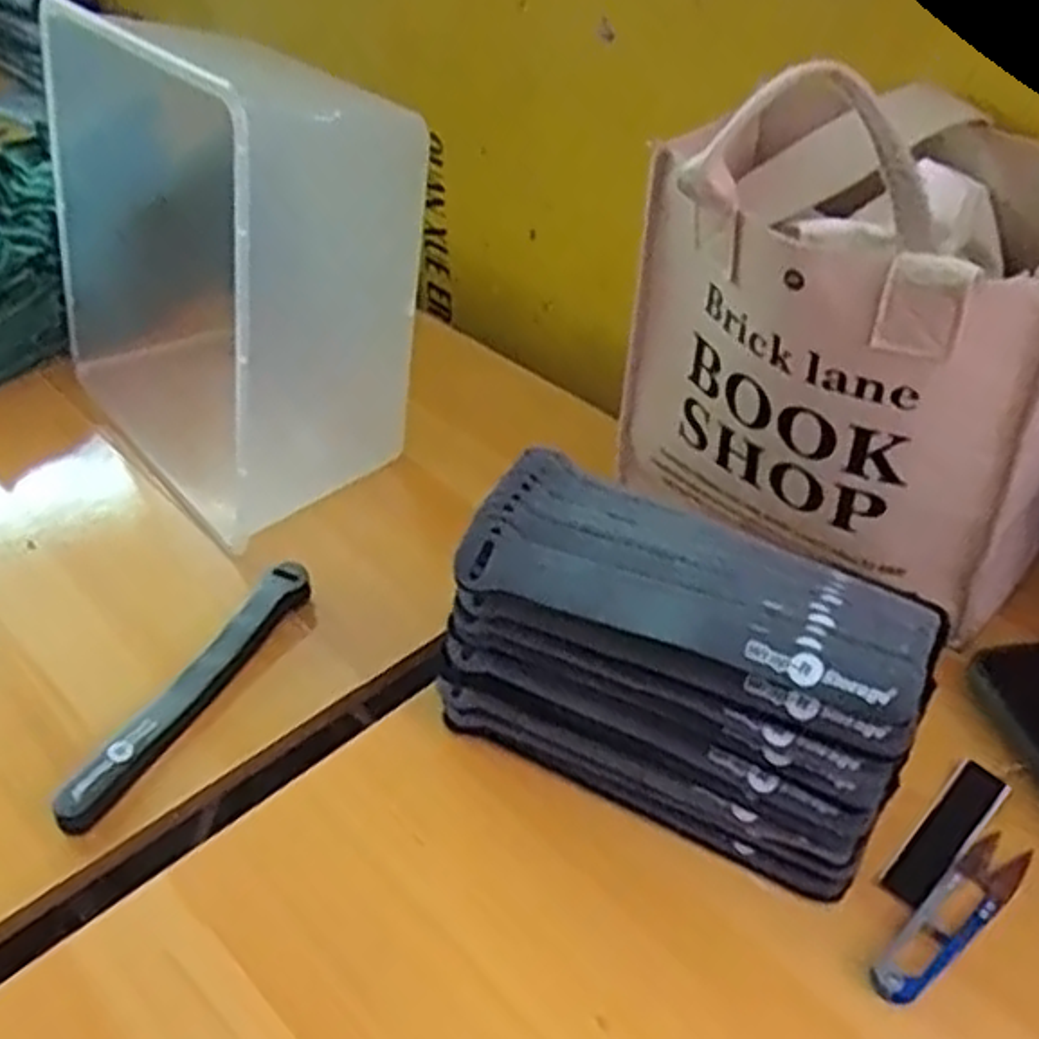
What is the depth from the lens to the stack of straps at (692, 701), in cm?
49.0
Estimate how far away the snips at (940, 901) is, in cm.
44.3
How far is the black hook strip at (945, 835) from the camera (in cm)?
47.7
